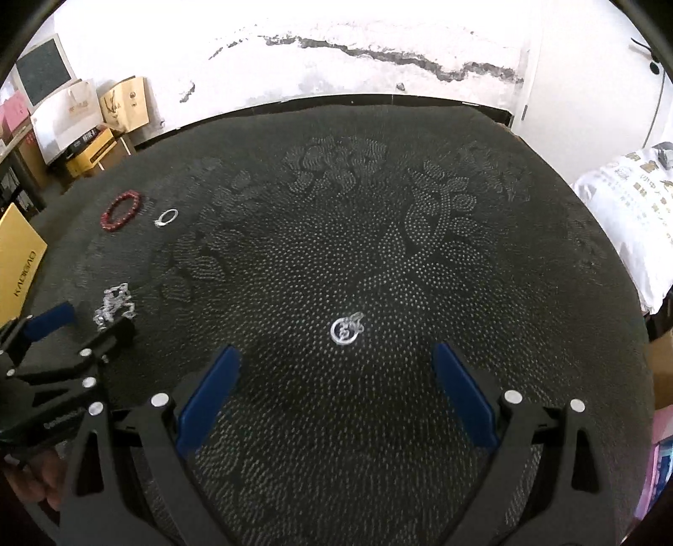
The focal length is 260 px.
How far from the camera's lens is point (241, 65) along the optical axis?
960 millimetres

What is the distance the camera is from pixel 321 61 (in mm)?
997

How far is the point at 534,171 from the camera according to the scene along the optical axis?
0.200 metres

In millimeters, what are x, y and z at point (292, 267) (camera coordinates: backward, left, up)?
(-147, 26, 4)

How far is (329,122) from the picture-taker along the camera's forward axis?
9.90 inches

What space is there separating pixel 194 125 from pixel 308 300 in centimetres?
167.7

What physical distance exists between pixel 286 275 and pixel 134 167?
0.325 meters

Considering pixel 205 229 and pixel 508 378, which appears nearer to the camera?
pixel 508 378

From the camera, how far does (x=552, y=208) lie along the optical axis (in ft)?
0.552

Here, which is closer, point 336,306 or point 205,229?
point 336,306

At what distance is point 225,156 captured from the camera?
9.03 inches

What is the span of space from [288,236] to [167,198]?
14.6 centimetres

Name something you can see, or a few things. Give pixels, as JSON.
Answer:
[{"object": "white printed bag", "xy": [631, 219]}, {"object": "necklace", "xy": [114, 307]}]

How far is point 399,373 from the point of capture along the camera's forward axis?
0.111m

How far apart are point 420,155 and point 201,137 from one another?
0.897ft

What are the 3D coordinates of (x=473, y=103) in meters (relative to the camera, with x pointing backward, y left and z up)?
(-1.150, -0.824, 1.045)

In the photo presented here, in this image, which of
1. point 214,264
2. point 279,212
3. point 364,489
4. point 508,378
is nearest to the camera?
point 364,489

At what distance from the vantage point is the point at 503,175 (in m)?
0.192
